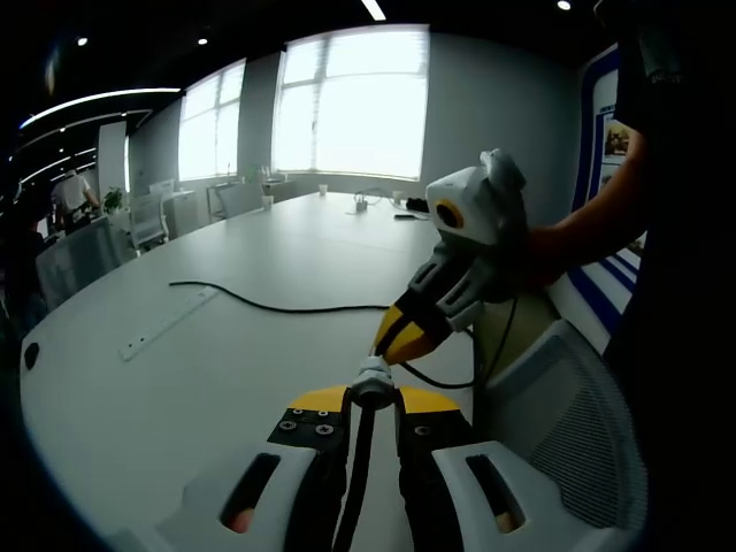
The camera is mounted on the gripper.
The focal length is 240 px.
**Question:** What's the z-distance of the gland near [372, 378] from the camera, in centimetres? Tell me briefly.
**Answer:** The gland near [372, 378] lies at roughly 11.5 cm from the camera.

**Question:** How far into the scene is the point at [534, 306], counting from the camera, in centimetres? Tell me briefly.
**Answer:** The depth of the point at [534, 306] is 203.2 cm.

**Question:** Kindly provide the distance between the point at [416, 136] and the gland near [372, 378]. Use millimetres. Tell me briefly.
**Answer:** Straight-line distance, the point at [416, 136] to the gland near [372, 378]: 2592 mm.

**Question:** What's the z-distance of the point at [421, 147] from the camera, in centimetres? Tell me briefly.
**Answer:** The distance between the lens and the point at [421, 147] is 215.7 cm.

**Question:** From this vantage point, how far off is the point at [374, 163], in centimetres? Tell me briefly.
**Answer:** Seen from the camera, the point at [374, 163] lies at a depth of 245.6 cm.

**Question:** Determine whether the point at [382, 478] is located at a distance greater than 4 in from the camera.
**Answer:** Yes

